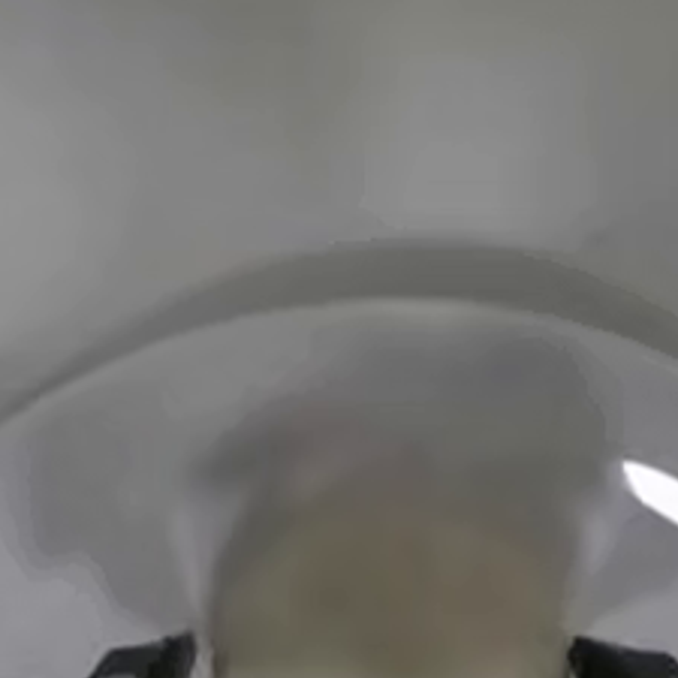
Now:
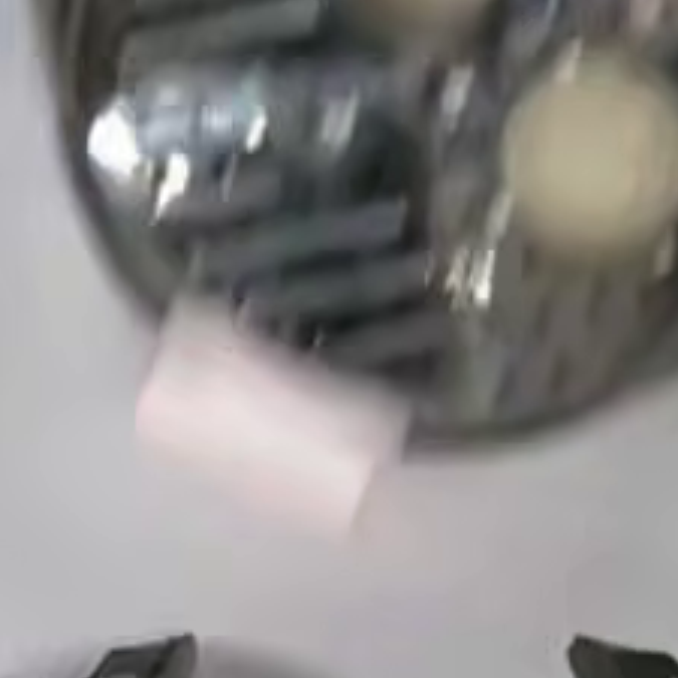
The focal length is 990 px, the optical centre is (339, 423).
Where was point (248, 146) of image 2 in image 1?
out of view
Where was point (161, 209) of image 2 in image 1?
out of view
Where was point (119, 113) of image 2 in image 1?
out of view
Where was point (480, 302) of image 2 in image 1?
out of view
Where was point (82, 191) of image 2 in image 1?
out of view
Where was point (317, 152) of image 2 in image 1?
out of view
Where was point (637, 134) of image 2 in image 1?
out of view
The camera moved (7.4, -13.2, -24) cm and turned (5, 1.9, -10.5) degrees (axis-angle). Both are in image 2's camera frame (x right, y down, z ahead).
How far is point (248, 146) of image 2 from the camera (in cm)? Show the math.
In image 1: out of view, so can't triangulate
Estimated depth ≈ 39.0 cm
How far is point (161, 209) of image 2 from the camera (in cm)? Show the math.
In image 1: out of view, so can't triangulate
Estimated depth ≈ 38.1 cm
